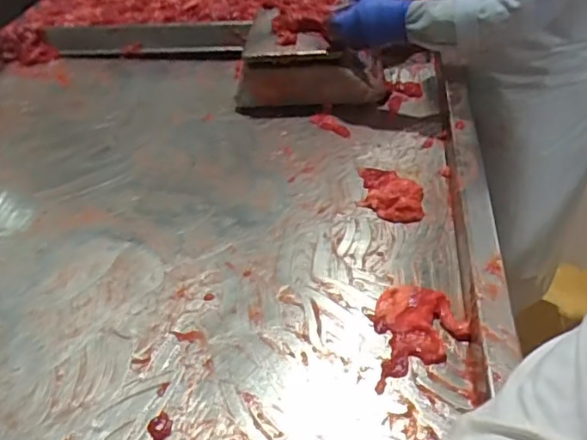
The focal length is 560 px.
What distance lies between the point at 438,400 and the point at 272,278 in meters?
0.266

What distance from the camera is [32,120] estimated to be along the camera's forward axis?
1.011m

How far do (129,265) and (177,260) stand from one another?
0.067 meters

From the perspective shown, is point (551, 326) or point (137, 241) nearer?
point (137, 241)

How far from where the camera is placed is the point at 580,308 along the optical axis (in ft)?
5.811

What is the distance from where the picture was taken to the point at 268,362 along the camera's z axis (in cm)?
64.8

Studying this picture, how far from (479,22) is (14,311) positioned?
0.772 meters

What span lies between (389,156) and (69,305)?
53.3cm

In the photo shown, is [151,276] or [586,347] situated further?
[151,276]

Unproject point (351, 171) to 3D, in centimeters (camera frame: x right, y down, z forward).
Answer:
(9.3, -7.7, 89.3)

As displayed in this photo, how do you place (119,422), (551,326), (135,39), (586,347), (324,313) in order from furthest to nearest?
(551,326) > (135,39) > (324,313) > (119,422) > (586,347)

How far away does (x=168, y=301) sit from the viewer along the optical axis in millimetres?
731

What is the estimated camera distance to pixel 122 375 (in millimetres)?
656

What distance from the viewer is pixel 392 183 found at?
0.838m

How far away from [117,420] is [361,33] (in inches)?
27.39

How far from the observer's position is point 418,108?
1.008 metres

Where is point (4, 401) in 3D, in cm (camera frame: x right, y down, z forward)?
(-32.7, 20.6, 63.6)

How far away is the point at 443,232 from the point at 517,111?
1.202 feet

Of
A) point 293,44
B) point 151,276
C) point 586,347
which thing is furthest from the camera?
point 293,44

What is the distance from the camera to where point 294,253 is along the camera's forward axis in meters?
0.779

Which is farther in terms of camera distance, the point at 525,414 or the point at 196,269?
the point at 196,269

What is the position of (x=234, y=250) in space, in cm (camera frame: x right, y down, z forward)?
(-8.4, 4.3, 79.9)

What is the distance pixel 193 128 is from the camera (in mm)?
1058
